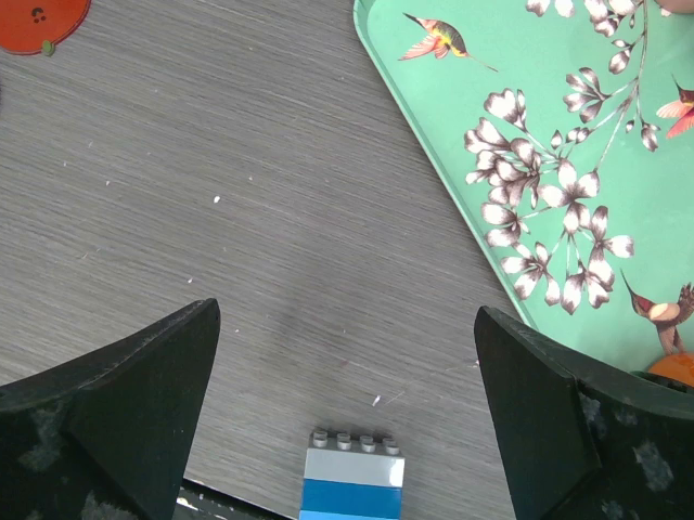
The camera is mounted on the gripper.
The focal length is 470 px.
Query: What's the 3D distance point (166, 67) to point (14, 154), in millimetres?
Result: Best guess: 127 millimetres.
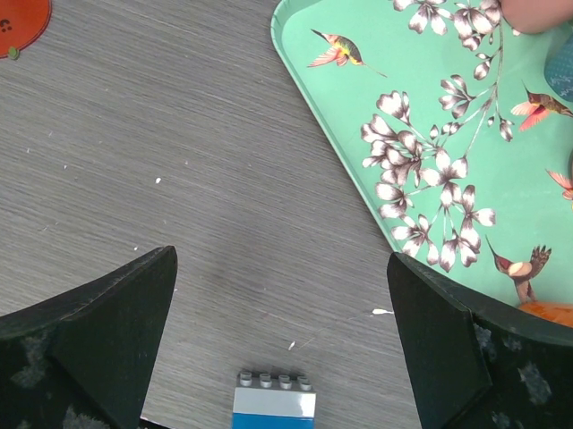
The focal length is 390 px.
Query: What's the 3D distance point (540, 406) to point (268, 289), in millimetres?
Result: Best guess: 285 millimetres.
